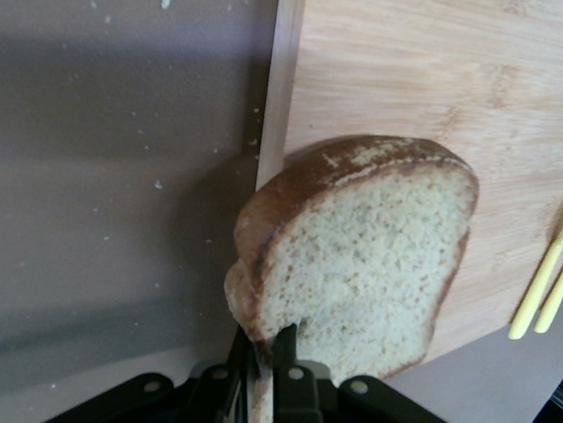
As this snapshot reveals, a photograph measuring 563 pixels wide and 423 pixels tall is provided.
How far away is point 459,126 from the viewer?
162 mm

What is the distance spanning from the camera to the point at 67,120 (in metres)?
0.105

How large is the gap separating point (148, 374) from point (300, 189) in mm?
72

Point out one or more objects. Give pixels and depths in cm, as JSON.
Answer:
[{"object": "wooden cutting board", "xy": [421, 67], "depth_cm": 13.7}]

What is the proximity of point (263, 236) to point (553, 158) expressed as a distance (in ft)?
0.642

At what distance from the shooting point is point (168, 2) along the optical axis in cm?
10.3

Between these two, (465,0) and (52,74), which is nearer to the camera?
(52,74)

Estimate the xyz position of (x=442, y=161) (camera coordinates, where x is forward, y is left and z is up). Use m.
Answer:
(0.134, -0.058, 0.018)

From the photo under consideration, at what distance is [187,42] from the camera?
0.109 m

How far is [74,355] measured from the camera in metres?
0.141

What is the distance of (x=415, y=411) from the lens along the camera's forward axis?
99mm

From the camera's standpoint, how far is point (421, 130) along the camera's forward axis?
0.152 metres

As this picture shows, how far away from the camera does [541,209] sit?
24.0 centimetres

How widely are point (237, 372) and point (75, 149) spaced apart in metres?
0.082

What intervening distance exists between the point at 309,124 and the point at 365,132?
2.5 cm

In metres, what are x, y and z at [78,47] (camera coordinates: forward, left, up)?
(0.098, 0.052, 0.042)

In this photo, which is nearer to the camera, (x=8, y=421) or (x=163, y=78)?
(x=163, y=78)

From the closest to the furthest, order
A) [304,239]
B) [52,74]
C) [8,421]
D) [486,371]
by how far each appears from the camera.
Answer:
1. [52,74]
2. [304,239]
3. [8,421]
4. [486,371]
